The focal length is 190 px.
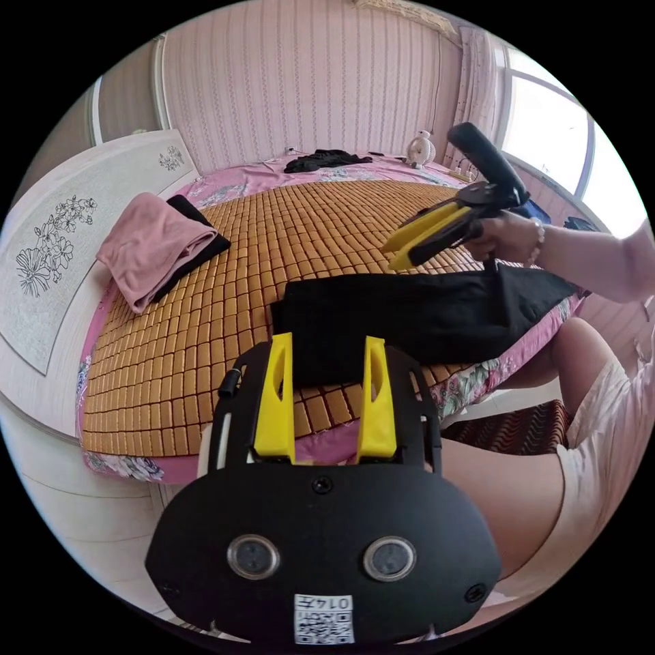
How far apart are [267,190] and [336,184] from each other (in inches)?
14.50

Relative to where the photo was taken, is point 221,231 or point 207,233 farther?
point 221,231

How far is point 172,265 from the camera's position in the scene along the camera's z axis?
414 mm

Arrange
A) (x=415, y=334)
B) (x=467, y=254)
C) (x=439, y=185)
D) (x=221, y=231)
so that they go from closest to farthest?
1. (x=415, y=334)
2. (x=467, y=254)
3. (x=221, y=231)
4. (x=439, y=185)

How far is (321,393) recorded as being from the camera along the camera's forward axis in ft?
0.968

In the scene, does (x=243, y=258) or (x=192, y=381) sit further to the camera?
(x=243, y=258)

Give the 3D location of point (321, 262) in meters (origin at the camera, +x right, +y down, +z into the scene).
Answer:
(-0.018, -0.178, 0.458)

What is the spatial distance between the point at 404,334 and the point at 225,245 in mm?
563

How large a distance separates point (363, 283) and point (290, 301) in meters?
0.158

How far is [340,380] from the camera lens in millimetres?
299

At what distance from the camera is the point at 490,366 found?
1.067 feet

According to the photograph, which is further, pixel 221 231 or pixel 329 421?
pixel 221 231

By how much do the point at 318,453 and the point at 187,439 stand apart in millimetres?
228

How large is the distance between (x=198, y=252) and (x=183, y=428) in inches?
18.82

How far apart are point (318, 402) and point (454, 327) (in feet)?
0.981

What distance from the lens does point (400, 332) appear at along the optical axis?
1.112ft

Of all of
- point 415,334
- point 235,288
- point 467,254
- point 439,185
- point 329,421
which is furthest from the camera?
point 439,185

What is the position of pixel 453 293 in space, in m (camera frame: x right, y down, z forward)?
(0.298, -0.099, 0.399)

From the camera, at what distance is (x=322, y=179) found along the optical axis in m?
0.919

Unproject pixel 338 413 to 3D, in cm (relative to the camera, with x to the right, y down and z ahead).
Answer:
(1.5, 12.0, 27.9)

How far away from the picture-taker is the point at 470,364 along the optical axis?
0.318 meters

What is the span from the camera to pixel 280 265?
18.02 inches

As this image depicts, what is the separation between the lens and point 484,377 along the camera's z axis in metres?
0.322
